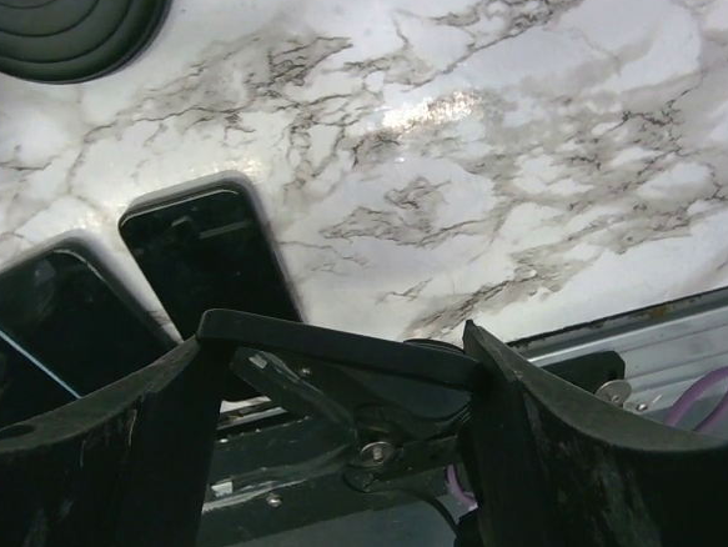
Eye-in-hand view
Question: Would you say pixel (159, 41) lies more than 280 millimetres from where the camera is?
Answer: no

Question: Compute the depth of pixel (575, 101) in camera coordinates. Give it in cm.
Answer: The distance from the camera to pixel (575, 101) is 25.5 centimetres.

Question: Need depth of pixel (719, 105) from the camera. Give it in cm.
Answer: The estimated depth of pixel (719, 105) from the camera is 26.5 centimetres.

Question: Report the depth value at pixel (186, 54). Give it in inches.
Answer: The camera sees pixel (186, 54) at a depth of 8.8 inches.

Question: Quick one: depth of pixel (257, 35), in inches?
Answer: Measured from the camera, pixel (257, 35) is 8.8 inches away.

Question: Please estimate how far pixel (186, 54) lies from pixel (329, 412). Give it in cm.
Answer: A straight line from pixel (186, 54) to pixel (329, 412) would be 17.5 centimetres long.

